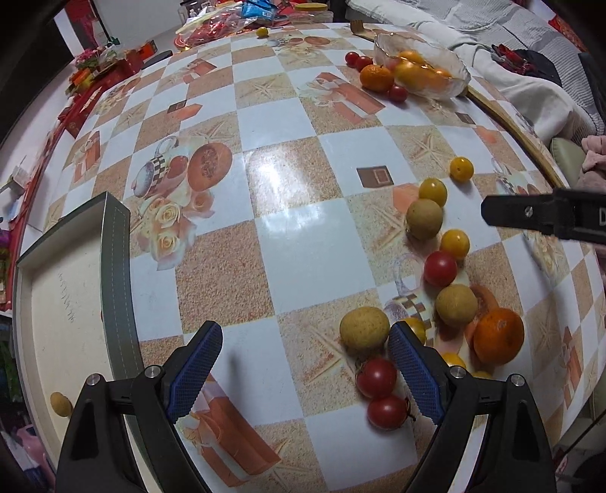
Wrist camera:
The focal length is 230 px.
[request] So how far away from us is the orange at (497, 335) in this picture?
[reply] 10.2 centimeters
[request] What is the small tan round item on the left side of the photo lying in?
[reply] A shallow tray or box
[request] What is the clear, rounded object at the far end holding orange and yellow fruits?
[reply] It is a transparent bowl.
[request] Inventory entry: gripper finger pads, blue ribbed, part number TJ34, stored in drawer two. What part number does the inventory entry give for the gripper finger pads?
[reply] Part number TJ34
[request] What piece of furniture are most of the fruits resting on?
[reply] Table
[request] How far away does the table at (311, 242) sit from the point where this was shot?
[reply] 15.0 centimeters
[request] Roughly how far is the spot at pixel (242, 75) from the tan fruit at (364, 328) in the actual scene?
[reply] 30.7 centimeters
